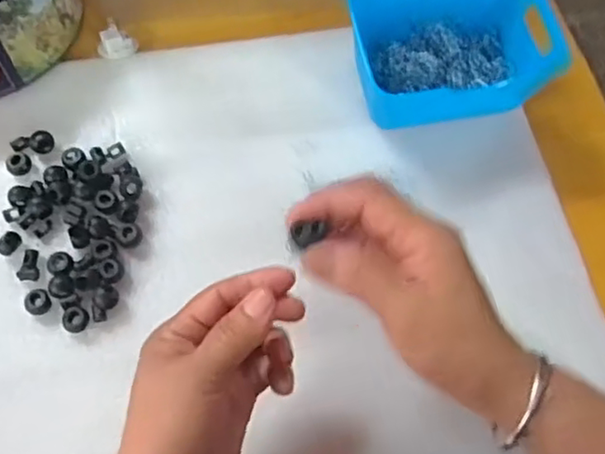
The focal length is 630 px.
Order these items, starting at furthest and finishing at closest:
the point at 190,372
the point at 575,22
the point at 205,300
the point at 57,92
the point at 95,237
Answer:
the point at 575,22, the point at 57,92, the point at 95,237, the point at 205,300, the point at 190,372

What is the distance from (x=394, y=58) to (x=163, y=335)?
0.30m

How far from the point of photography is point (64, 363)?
415 mm

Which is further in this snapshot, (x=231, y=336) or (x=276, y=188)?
(x=276, y=188)

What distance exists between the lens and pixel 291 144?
49.1cm

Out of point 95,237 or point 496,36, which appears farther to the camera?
point 496,36

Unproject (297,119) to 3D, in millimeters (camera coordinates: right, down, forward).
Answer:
(-4, -86, 499)

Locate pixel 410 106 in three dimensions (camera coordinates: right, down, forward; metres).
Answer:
(0.086, -0.096, 0.500)

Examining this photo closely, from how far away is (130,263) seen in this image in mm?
444

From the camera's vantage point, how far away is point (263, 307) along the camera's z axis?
0.31 metres

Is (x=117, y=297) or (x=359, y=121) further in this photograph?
(x=359, y=121)

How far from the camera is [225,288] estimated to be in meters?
0.33

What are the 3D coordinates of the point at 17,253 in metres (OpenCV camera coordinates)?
(-0.203, 0.019, 0.438)

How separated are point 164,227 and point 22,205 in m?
0.10

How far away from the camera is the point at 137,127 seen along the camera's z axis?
486 mm

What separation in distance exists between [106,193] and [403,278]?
0.816ft

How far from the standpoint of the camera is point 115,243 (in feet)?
1.45

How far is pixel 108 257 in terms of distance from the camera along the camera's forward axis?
434mm

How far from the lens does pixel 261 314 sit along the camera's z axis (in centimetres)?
31.1

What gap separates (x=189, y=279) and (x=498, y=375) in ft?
0.75

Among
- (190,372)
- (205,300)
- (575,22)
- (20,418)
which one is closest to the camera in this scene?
(190,372)

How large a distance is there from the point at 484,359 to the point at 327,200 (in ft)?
0.35

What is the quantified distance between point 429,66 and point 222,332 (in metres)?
0.30
